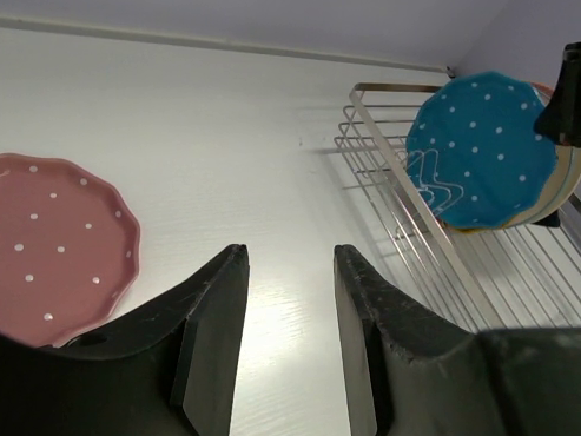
The camera sees the table at pixel (233, 113) at a depth of 62 cm.
The photo places the red dotted plate at pixel (21, 232) at a depth of 40 cm.
The camera is separated from the spot at pixel (22, 159) by 43 cm.
Of the spot at pixel (520, 286) and the spot at pixel (450, 50), the one with the larger depth is the spot at pixel (450, 50).
